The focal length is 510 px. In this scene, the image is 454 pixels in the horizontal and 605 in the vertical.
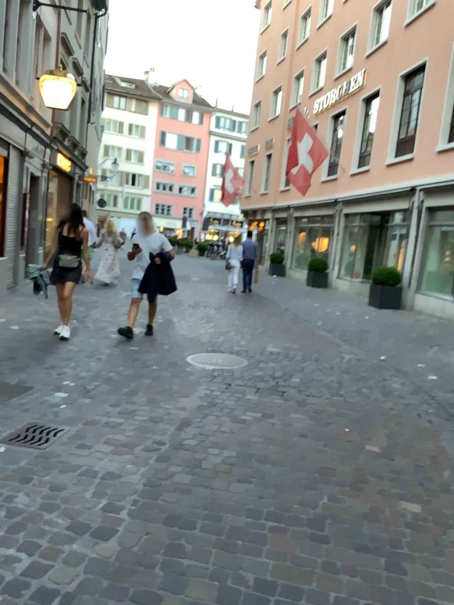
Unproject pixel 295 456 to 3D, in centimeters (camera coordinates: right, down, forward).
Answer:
(45, 104, 329)

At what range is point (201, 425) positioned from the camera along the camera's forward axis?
3.69 meters

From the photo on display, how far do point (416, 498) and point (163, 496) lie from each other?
145cm

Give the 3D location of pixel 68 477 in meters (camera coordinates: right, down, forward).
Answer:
(-0.84, 0.97, 2.72)

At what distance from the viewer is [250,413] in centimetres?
407

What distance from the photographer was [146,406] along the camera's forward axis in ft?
13.1

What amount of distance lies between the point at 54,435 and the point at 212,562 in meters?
1.58

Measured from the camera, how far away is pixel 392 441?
3.73m

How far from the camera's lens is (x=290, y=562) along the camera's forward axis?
2.17m

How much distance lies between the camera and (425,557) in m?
2.33

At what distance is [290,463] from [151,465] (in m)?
0.87

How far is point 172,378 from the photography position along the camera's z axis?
193 inches

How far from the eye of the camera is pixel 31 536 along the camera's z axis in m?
2.17

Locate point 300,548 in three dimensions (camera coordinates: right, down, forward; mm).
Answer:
(333, 1135, 2281)

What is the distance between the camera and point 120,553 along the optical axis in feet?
6.97

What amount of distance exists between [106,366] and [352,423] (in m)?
2.40
